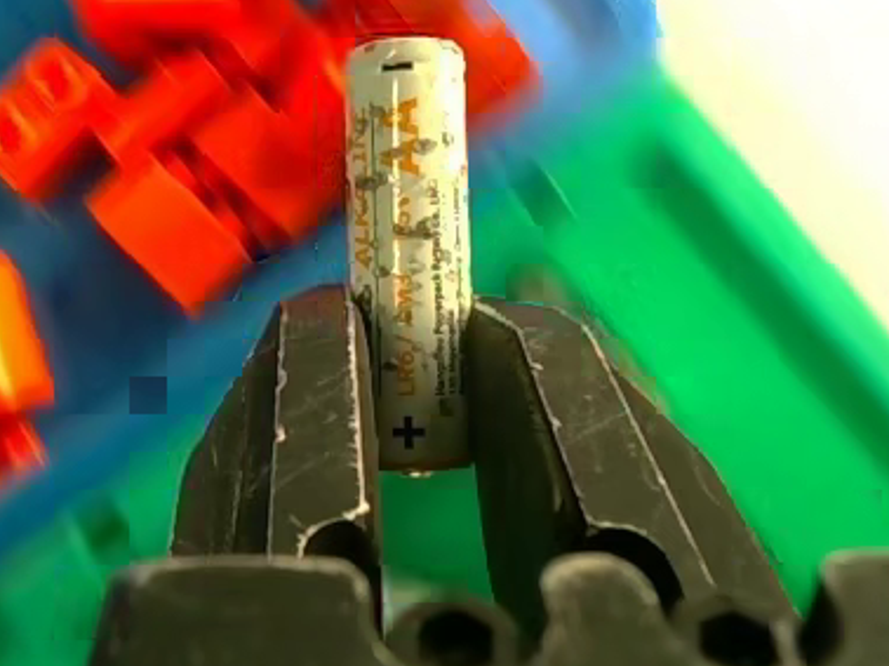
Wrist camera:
The width across the batteries works out to 1.4 centimeters.
Based on the photo, the length of the batteries is estimated at 4.9 centimeters.
